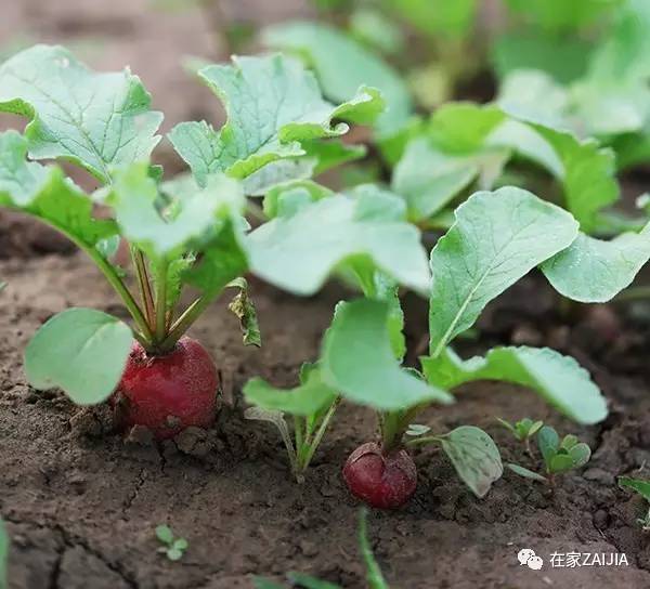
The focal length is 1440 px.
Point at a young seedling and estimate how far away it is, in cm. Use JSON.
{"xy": [452, 311], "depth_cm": 40.8}
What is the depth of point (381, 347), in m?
0.357
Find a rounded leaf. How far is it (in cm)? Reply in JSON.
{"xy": [79, 354], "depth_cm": 37.5}
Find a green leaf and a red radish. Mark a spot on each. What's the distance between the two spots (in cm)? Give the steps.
Green leaf: pixel (264, 116), depth: about 43.2 cm
Red radish: pixel (168, 390), depth: about 40.4 cm
Difference in the image plane: about 8.4 cm
Depth difference = 43.2 - 40.4 = 2.8 cm
Total distance = sqrt(difference in the image plane^2 + depth difference^2) = sqrt(8.4^2 + 2.8^2) = 8.9 cm
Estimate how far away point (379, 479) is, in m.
0.398
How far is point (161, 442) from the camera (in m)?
0.409
